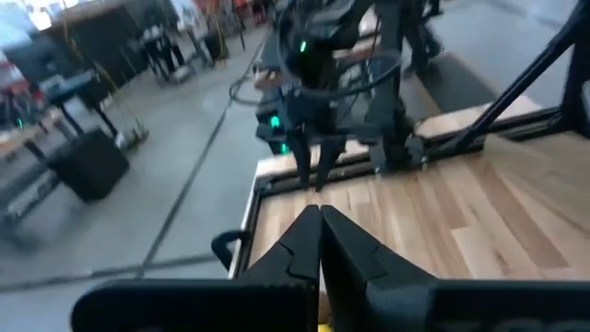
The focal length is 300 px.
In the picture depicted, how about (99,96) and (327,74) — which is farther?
(99,96)

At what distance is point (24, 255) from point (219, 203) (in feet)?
6.325

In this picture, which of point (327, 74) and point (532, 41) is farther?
point (532, 41)

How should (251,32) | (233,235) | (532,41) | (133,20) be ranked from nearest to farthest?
(233,235) < (532,41) < (133,20) < (251,32)

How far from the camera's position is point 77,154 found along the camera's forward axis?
2809mm

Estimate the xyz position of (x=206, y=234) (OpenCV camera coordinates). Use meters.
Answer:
(-0.643, 0.461, 2.099)

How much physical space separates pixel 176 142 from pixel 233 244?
329.9 cm

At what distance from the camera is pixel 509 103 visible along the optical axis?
0.614 meters

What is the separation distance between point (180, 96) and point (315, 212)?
5499mm

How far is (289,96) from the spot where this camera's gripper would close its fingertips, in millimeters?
299

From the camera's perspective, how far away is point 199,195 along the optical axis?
8.316 ft

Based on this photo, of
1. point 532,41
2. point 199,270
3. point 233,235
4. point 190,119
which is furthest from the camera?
point 190,119

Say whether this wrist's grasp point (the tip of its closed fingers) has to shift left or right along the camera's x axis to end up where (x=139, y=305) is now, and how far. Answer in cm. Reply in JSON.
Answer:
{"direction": "left", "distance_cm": 2.8}

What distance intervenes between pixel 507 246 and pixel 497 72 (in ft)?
8.409

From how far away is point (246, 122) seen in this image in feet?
11.402

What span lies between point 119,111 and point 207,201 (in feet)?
10.800

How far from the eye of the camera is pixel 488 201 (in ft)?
1.856

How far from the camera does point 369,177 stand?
0.732 metres

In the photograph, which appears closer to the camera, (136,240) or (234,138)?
(136,240)

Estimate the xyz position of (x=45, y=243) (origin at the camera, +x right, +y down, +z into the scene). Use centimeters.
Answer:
(-231.4, 67.9, 271.4)

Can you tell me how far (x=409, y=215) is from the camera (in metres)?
0.600

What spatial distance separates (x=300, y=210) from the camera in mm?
716

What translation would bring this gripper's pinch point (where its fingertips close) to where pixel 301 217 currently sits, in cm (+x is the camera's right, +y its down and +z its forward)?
(-0.9, -0.4, -1.6)

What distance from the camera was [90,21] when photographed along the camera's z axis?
409.4cm

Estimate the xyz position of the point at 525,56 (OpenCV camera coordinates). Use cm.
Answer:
(195.8, -96.7, 254.0)

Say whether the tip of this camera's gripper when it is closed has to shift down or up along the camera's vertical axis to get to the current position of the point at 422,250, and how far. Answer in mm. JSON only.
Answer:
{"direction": "down", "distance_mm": 126}

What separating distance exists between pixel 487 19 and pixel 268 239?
4093mm
